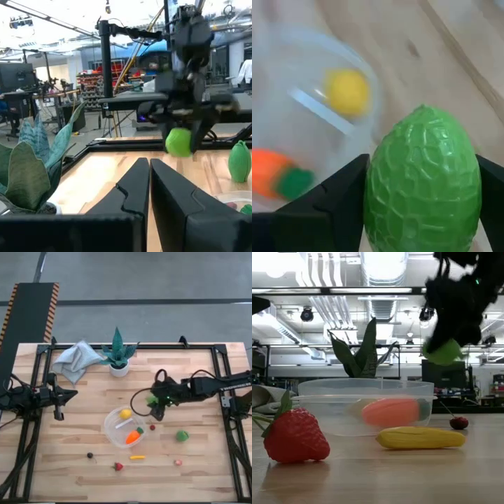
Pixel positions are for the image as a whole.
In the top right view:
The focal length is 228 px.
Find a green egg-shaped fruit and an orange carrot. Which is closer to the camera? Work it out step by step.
Green egg-shaped fruit: pixel (423, 188), depth ≈ 7.4 cm
Orange carrot: pixel (257, 171), depth ≈ 19.9 cm
Comparison: 7.4 < 19.9
Closer to the camera: green egg-shaped fruit
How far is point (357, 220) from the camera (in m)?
0.084
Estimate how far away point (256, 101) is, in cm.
26.5
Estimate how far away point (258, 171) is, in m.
0.199
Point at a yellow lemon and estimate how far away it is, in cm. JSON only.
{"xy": [348, 92], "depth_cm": 21.0}
